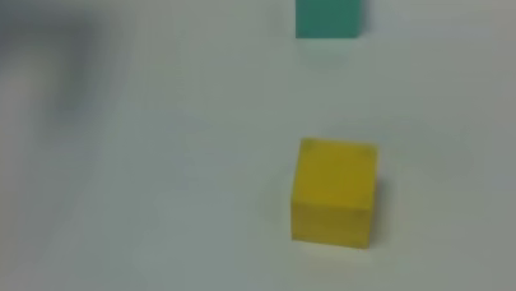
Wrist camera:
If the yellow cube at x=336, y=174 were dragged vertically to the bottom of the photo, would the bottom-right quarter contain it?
yes
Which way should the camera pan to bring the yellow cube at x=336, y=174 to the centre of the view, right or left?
right
